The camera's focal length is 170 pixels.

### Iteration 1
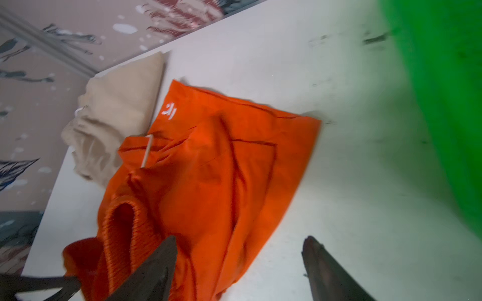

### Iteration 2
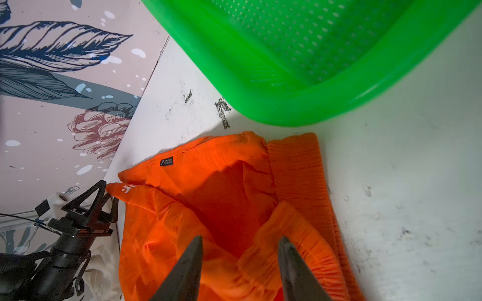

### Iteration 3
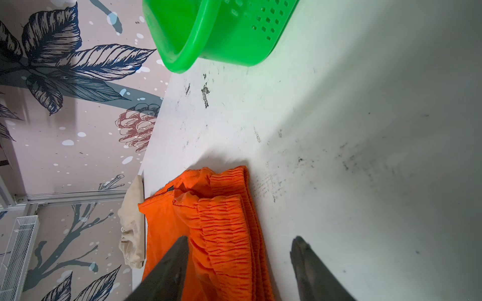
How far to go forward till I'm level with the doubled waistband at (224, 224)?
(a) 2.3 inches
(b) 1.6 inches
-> a
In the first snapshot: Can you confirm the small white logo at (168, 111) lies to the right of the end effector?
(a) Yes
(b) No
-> b
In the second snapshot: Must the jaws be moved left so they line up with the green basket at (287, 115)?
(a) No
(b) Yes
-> a
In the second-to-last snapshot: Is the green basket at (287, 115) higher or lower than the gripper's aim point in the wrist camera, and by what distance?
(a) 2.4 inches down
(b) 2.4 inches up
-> b
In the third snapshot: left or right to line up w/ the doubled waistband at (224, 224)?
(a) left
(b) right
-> a
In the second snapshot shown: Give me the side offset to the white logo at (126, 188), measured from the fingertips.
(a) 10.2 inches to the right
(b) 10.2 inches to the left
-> b
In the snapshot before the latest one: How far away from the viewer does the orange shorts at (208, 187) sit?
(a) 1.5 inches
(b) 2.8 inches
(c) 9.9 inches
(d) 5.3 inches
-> c
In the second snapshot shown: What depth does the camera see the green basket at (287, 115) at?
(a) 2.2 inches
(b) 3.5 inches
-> b
